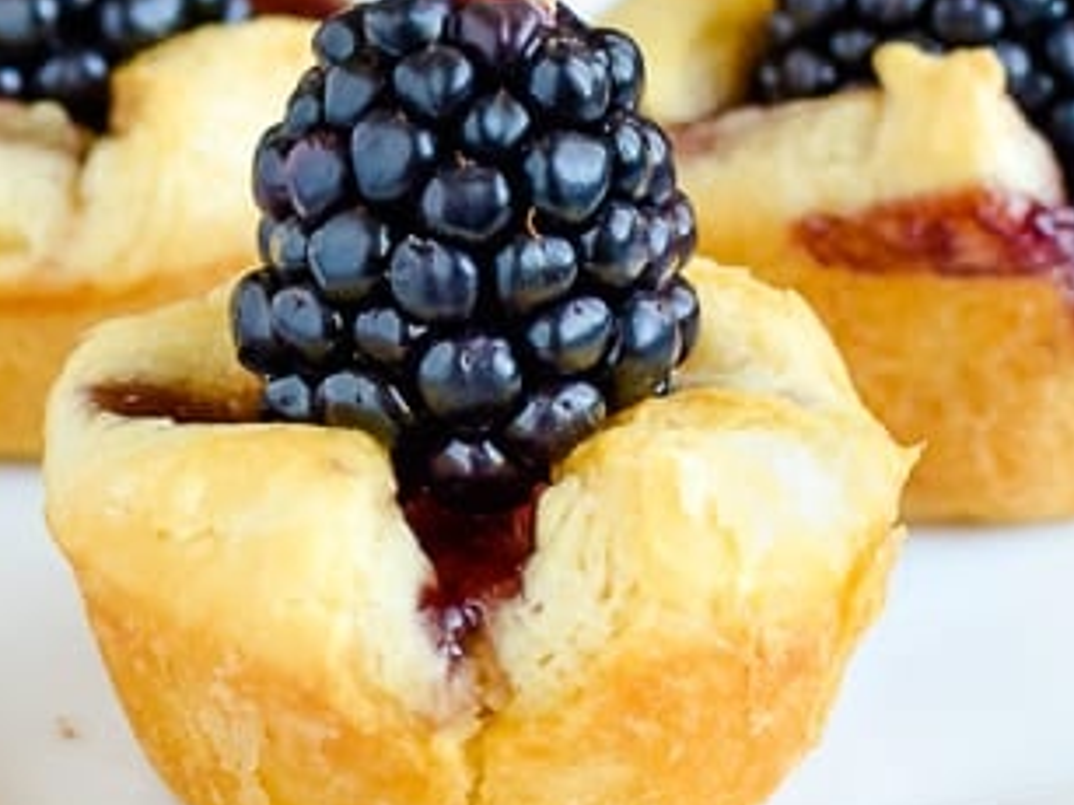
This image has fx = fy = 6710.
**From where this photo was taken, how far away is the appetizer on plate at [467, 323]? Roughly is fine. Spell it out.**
thirty-eight centimetres

